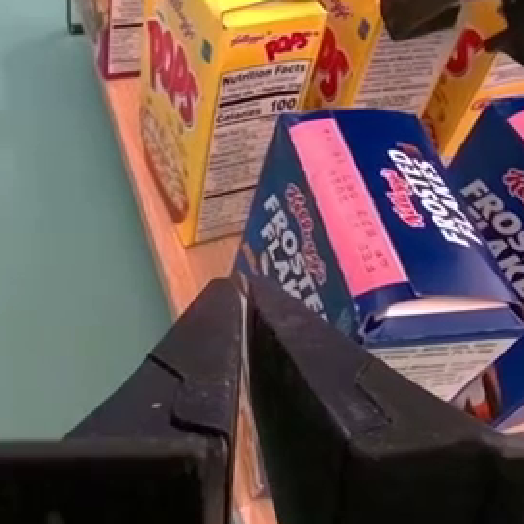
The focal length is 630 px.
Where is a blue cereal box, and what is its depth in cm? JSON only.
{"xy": [363, 237], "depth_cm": 14.2}
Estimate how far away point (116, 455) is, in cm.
3.5
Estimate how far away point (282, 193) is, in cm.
17.5
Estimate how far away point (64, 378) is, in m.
0.289
